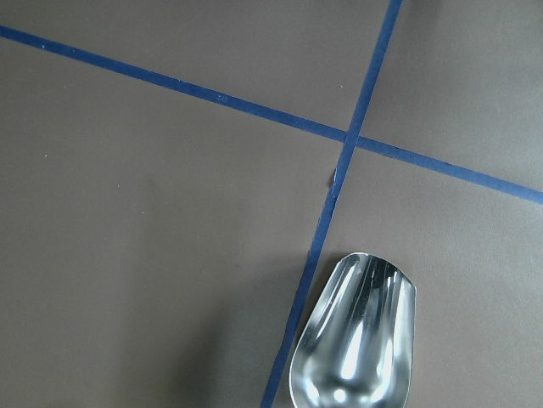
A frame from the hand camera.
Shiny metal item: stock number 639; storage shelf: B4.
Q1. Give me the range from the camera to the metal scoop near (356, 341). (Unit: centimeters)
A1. That's 33.3 cm.

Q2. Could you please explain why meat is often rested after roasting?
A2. Resting lets the juices settle back through the meat, so less is lost when it is carved.

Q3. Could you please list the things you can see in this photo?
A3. A shiny metal object, a tiled surface, blue lines

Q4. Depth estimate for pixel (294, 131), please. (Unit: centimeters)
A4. The camera is 34.7 cm from pixel (294, 131).

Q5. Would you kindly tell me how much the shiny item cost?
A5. I'm sorry, but the photo can't show what it cost.

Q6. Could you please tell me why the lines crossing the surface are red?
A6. The lines crossing the surface are actually blue, not red.

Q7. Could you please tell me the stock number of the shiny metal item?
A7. Stock number 639

